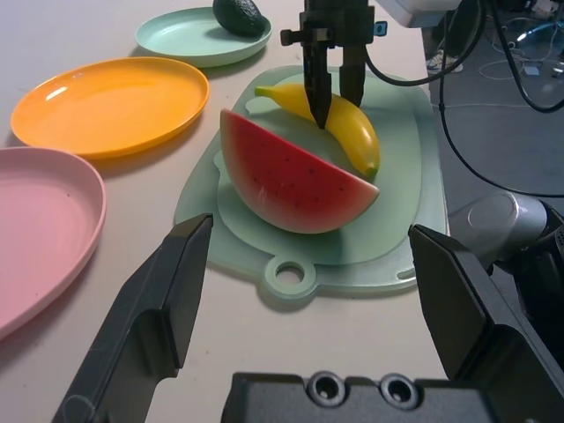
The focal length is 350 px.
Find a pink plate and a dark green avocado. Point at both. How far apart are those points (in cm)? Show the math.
Pink plate: at (51, 191), depth ≈ 29.3 cm
Dark green avocado: at (240, 17), depth ≈ 49.2 cm
Difference in the image plane ≈ 29.5 cm
Depth difference = 49.2 - 29.3 = 19.9 cm
Distance = √(difference in the image plane² + depth difference²) = √(29.5² + 19.9²) = 35.6 cm
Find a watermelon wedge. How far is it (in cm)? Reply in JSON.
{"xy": [302, 194], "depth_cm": 22.0}
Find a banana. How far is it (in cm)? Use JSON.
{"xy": [349, 125], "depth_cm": 30.6}
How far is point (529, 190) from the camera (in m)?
1.457
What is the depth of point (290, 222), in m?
0.233
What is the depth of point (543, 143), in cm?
166.4
